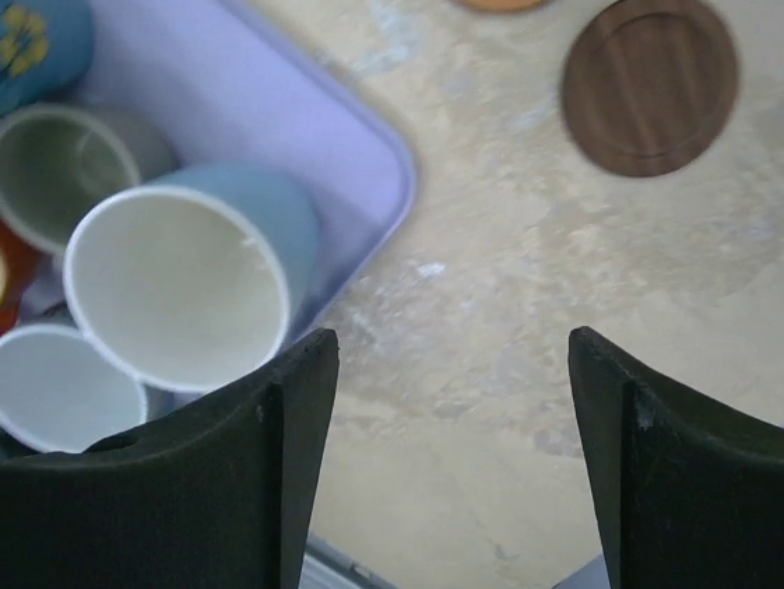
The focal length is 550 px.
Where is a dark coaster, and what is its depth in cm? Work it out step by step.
Pixel: (650, 81)
Edges: (562, 83), (738, 83)
Apparent size = 738 - 562 = 176 px
Actual size ≈ 9.0 cm
Distance from the camera = focal length · actual size / apparent size = 550 · 9.0 / 176 = 28.1 cm
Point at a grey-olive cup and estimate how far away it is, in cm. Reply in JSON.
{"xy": [70, 165], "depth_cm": 26.8}
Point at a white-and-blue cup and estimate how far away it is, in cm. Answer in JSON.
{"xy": [183, 286], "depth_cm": 23.1}
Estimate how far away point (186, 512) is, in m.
0.066
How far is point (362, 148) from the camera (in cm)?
28.7
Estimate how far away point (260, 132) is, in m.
0.283
